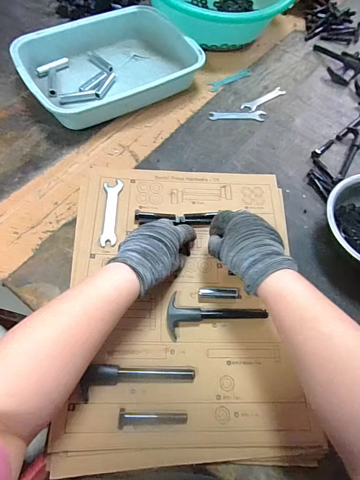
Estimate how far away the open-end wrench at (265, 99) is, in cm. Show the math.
Edges: (242, 109), (283, 90)
Actual span parallel to the image plane ~ 9.1 cm
Apparent span = sqrt((283 - 242)**2 + (109 - 90)**2) = 45 px
Focal length ~ 310 px
Depth = focal length * actual span / apparent span = 310 * 9.1 / 45 = 62.7 cm
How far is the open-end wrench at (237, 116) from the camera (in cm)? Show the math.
Edges: (208, 116), (265, 115)
Actual span parallel to the image plane ~ 11.0 cm
Apparent span = sqrt((265 - 208)**2 + (116 - 115)**2) = 57 px
Depth = focal length * actual span / apparent span = 310 * 11.0 / 57 = 59.8 cm
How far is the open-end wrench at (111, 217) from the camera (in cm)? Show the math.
Edges: (117, 179), (112, 246)
Actual span parallel to the image plane ~ 10.0 cm
Apparent span = sqrt((117 - 112)**2 + (246 - 179)**2) = 67 px
Depth = focal length * actual span / apparent span = 310 * 10.0 / 67 = 46.3 cm
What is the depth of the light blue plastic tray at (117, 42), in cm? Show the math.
Edges: (29, 91), (190, 38)
Actual span parallel to the image plane ~ 32.8 cm
Apparent span = sqrt((190 - 29)**2 + (91 - 38)**2) = 169 px
Depth = focal length * actual span / apparent span = 310 * 32.8 / 169 = 60.2 cm
